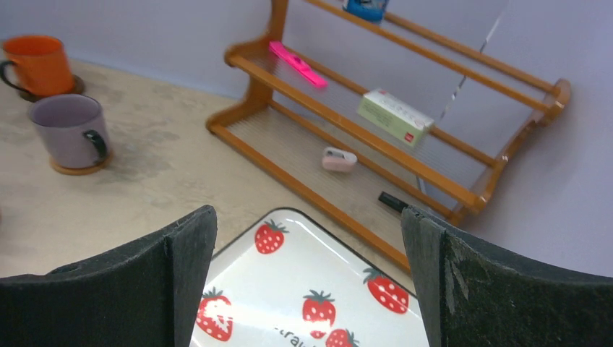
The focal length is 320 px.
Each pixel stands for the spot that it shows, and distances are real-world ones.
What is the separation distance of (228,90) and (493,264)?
77.7cm

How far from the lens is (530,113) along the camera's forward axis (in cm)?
43.6

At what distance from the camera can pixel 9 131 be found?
0.527m

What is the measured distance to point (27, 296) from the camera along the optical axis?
0.167 ft

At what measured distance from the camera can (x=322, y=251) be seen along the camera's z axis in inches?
19.41

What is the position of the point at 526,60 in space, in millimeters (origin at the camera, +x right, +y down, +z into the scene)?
(344, -190, 498)

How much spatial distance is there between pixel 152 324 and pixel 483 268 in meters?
0.093

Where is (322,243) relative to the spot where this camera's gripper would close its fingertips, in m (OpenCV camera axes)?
(0.018, 0.088, 0.353)

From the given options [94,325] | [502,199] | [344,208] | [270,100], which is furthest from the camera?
[270,100]

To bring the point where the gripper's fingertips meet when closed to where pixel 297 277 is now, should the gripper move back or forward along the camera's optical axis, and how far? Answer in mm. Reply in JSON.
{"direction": "forward", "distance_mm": 305}

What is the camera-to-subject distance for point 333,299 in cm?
44.2

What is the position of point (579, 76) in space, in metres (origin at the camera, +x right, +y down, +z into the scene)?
(0.337, -0.129, 0.391)

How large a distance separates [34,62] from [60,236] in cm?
34.2

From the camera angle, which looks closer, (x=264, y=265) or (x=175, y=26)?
(x=264, y=265)

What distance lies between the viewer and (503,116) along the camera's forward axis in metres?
0.502

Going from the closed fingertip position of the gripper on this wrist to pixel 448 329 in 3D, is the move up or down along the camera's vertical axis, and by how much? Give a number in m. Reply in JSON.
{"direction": "down", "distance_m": 0.033}

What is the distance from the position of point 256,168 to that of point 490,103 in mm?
433

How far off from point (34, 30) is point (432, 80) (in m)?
0.916

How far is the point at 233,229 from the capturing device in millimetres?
490

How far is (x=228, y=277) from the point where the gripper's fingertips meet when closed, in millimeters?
326

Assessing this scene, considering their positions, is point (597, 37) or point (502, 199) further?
point (502, 199)

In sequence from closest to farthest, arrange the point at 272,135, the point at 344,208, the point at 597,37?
1. the point at 597,37
2. the point at 344,208
3. the point at 272,135

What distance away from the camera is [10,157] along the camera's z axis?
49.3cm

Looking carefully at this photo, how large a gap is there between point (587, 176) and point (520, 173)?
0.108 meters

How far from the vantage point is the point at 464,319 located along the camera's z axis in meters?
0.089

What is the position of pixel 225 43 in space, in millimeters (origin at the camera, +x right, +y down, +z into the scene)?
(-195, -301, 697)

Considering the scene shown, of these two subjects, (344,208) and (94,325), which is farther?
(344,208)
